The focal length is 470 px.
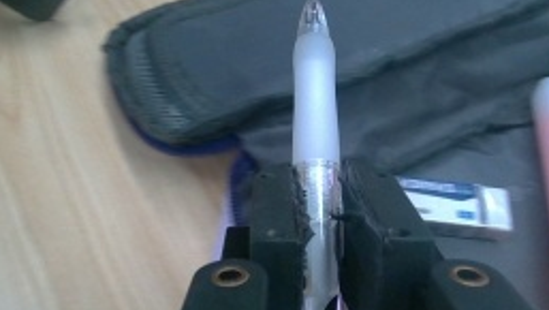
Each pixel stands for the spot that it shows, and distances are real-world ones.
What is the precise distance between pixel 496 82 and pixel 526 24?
26 mm

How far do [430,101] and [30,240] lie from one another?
0.169 metres

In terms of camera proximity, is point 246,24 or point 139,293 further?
point 246,24

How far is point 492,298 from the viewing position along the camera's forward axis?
6.3 centimetres

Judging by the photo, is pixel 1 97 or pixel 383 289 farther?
pixel 1 97

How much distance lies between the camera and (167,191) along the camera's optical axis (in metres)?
0.188

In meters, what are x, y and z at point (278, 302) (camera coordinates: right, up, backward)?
(0.001, -0.024, -0.075)

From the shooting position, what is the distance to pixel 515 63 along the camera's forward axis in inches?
8.03

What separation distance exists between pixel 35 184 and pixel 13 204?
11 millimetres

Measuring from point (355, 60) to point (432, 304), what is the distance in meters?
0.129

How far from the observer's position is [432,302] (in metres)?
0.066

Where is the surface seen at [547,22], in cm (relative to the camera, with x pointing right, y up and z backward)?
(11.8, 5.7, -20.0)

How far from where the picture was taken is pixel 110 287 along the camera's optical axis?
16.6cm

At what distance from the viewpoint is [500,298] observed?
0.207 ft

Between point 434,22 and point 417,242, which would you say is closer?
point 417,242

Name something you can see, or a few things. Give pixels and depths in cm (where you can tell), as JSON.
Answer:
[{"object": "open dark pencil case", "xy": [404, 37], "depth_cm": 18.9}, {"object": "clear pen", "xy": [315, 122]}, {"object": "small white eraser", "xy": [456, 208], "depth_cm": 16.7}]

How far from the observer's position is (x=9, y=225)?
179 millimetres

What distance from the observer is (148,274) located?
0.554 ft
